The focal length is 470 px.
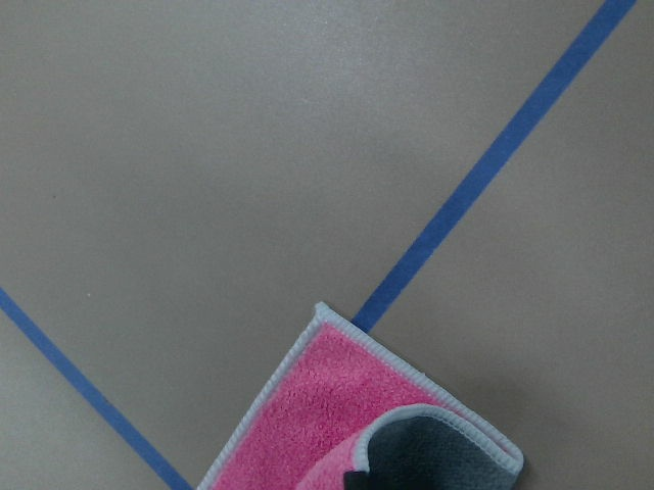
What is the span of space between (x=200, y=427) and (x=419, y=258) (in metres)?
0.15

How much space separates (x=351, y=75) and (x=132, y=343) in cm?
18.8

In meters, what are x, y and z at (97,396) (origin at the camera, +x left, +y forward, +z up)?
(0.133, 0.272, -0.089)

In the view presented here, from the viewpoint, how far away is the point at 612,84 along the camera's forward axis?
0.20 m

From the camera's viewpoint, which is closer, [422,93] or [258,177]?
[422,93]

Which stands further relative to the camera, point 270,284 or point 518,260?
point 270,284

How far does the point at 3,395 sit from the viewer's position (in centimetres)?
29.2

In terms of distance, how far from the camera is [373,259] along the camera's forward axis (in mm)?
227

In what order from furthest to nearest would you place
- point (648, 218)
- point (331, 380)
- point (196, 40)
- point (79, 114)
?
point (79, 114) → point (196, 40) → point (331, 380) → point (648, 218)

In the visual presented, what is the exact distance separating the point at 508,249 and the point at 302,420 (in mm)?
129

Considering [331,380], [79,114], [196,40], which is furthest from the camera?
[79,114]

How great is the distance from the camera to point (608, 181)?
0.654 ft

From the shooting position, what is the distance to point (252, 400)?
24.5cm

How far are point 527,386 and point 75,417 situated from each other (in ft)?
0.82

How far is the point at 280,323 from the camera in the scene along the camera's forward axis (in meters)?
0.24

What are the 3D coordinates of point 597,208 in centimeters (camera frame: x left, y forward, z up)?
(-11.5, 20.1, 1.5)

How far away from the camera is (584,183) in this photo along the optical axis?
0.663 feet

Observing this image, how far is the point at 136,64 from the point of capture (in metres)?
0.27

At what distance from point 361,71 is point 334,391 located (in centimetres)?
15.6

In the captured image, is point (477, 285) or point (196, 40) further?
point (196, 40)

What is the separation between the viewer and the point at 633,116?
0.645 ft

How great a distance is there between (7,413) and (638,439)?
0.34 metres

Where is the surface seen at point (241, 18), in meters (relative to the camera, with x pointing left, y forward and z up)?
(0.045, 0.247, 0.118)
